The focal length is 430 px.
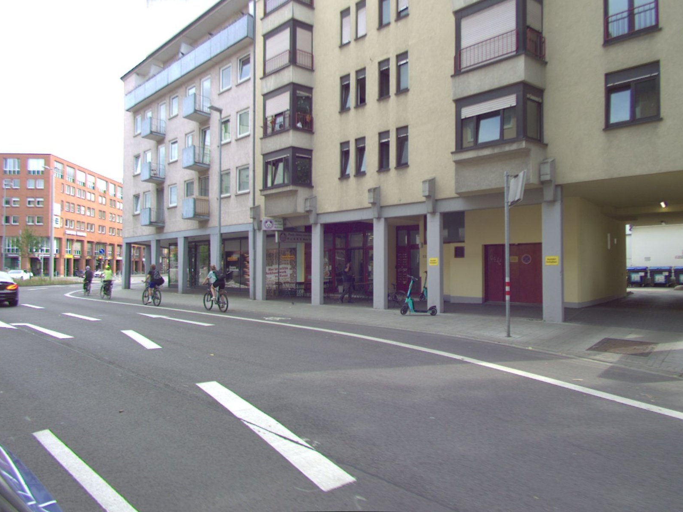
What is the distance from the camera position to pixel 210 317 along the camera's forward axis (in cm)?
1494

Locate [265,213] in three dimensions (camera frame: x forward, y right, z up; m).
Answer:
(19.09, -3.38, 1.85)

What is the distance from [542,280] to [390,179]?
20.4ft

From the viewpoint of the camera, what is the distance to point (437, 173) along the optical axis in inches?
553

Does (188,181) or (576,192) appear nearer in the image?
(576,192)

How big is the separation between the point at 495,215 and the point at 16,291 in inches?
711

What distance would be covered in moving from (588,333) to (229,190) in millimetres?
17880

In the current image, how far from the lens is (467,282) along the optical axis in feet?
52.2

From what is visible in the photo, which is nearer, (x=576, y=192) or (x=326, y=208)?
(x=576, y=192)

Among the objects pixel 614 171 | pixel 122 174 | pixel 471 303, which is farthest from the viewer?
pixel 122 174

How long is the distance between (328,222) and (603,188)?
9731 millimetres

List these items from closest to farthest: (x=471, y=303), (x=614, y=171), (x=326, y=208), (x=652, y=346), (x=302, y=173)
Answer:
(x=652, y=346) < (x=614, y=171) < (x=471, y=303) < (x=326, y=208) < (x=302, y=173)

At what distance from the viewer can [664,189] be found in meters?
12.0

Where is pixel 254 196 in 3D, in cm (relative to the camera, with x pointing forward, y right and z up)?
(2090, -423, 282)

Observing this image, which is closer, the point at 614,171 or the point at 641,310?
the point at 614,171

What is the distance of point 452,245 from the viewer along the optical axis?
54.3 ft

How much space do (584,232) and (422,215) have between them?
17.1 feet

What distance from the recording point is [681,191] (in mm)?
12330

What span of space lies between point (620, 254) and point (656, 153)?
957cm

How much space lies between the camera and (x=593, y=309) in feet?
44.8

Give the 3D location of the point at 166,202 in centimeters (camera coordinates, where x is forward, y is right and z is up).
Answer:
(2738, -1113, 331)

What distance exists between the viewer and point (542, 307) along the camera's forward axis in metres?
14.2

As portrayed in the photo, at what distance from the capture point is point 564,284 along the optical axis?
451 inches
